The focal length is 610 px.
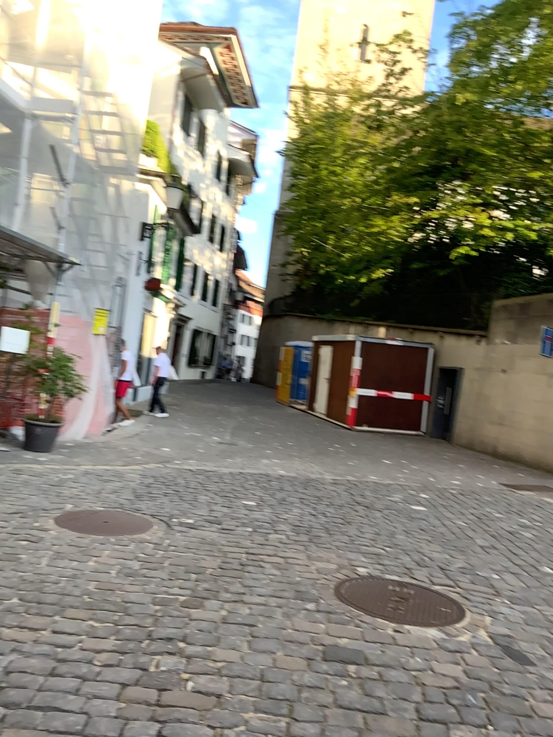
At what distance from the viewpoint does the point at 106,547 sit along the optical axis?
3.99 m

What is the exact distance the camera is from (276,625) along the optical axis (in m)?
3.08

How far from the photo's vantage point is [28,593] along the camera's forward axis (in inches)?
125

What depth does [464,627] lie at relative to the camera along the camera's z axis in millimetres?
3305

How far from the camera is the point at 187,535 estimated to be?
4.41m

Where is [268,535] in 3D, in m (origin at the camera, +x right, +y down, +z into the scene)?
(-0.06, 1.32, 4.64)

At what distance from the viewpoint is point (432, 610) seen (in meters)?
3.42

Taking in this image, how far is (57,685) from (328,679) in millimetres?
1088

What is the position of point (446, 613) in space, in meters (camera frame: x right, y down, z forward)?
(0.95, 1.40, 3.40)

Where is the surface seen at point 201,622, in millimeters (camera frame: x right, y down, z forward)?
(-363, 1287, 3025)

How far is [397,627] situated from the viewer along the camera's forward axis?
10.6 ft

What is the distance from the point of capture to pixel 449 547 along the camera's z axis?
4859mm

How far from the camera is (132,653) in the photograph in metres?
2.65

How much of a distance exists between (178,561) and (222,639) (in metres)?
1.07
